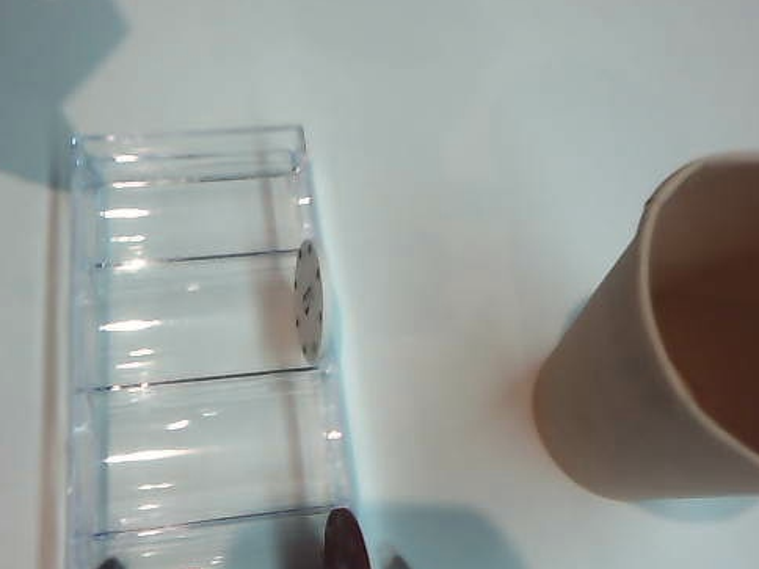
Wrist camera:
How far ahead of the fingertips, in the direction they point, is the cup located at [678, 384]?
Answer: 44 millimetres
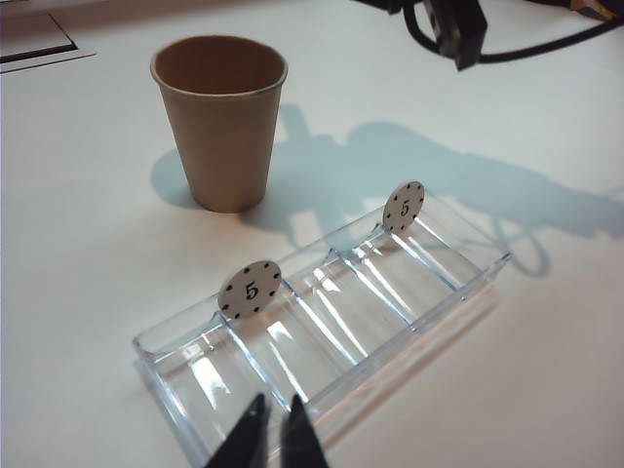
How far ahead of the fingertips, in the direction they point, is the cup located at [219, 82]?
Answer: 228 millimetres
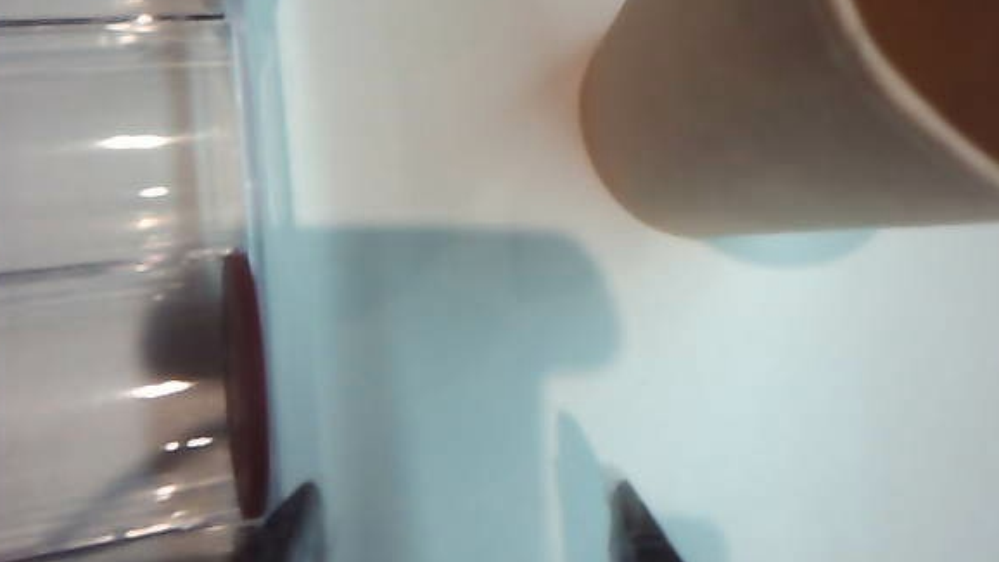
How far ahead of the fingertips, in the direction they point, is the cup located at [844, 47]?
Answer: 9 millimetres
